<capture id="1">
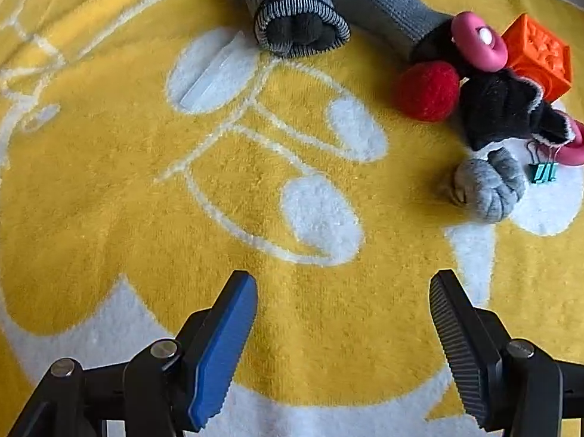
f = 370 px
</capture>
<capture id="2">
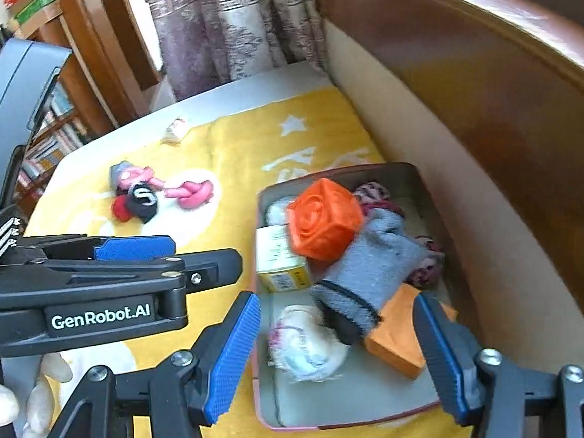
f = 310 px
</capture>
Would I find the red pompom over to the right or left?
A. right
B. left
B.
